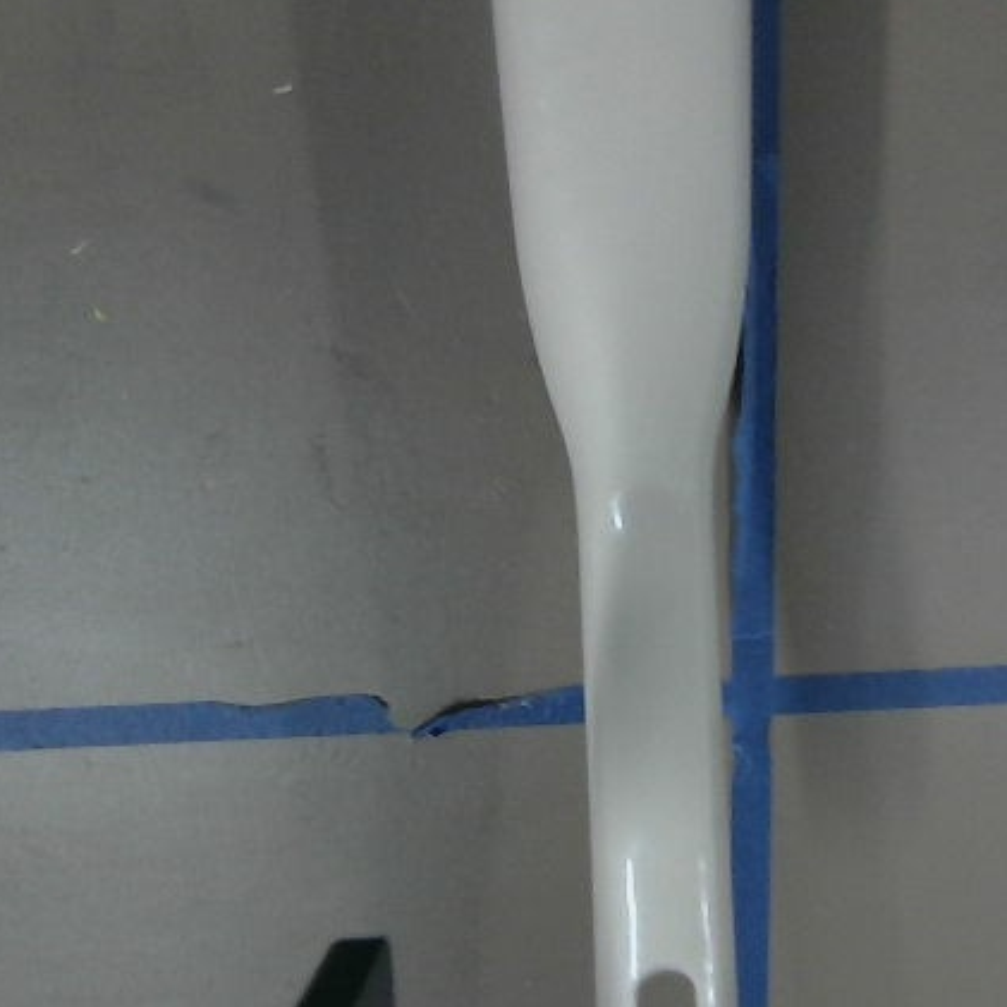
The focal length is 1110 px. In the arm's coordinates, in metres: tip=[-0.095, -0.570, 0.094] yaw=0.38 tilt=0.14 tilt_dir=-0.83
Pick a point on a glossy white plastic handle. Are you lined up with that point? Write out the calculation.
Glossy white plastic handle: pixel (623, 72)
Spot straight below the gripper: (702, 847)
Error right in the image: about -0.010 m
Error up in the image: about 0.126 m
Image right, in the arm's axes = (cos(yaw), sin(yaw)) = (cos(0.38), sin(0.38)) = (0.929, 0.371)
Image up, in the arm's axes = (-sin(yaw), cos(yaw)) = (-0.371, 0.929)
Move = error right * image right + error up * image up = -0.010 * (0.929, 0.371) + 0.126 * (-0.371, 0.929) = (-0.056, 0.113) m
Goal = tip + move = (-0.095, -0.570) + (-0.056, 0.113) = (-0.151, -0.457) m
Distance to move = sqrt((-0.056)^2 + 0.113^2) = 0.126 m
Lined up (within 0.02 m)? 0.126 >= 0.02, so no
